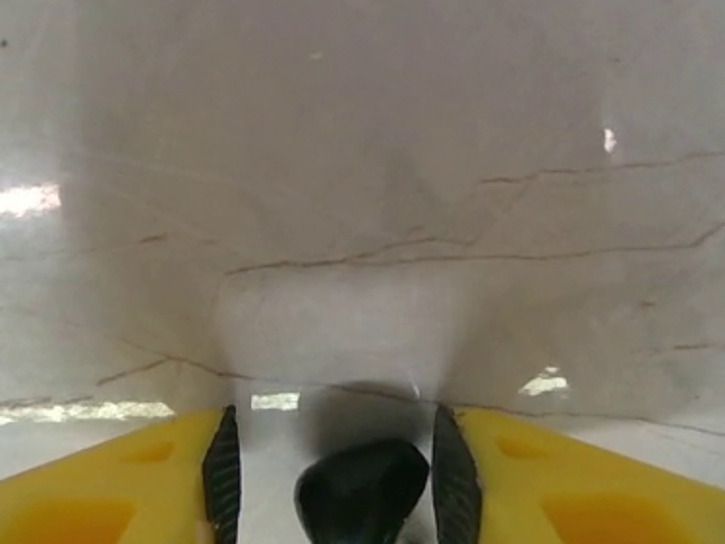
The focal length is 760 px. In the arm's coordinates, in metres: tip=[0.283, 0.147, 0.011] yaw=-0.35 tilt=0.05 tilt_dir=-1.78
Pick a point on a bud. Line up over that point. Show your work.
Bud: pixel (362, 517)
Spot straight below the gripper: (335, 448)
Error right in the picture ≈ 0.004 m
Error up in the picture ≈ -0.004 m
Picture right, in the arm's axes = (cos(yaw), sin(yaw)) = (cos(-0.35), sin(-0.35)) = (0.939, -0.343)
Picture up, in the arm's axes = (-sin(yaw), cos(yaw)) = (0.343, 0.939)
Move = error right × picture right + error up × picture up = 0.004 × (0.939, -0.343) + (-0.004) × (0.343, 0.939) = (0.002, -0.005) m
New position = tip + move = (0.283, 0.147) + (0.002, -0.005) = (0.285, 0.142) m
Length of the move = √(0.002² + (-0.005)²) = 0.005 m
Already lined up (within 0.02 m)? 0.005 < 0.02, so yes
